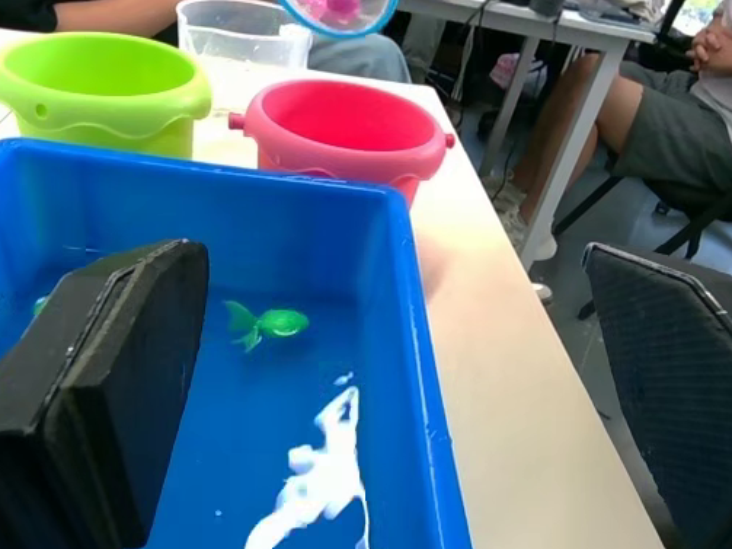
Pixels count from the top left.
Question: Say the depth of the spot at (182, 179). No need to be exact.
Answer: 274 mm

Question: Say the depth of the spot at (408, 356). No need to be exact.
Answer: 198 mm

Question: Say the depth of the spot at (408, 370). No need to be exact.
Answer: 194 mm

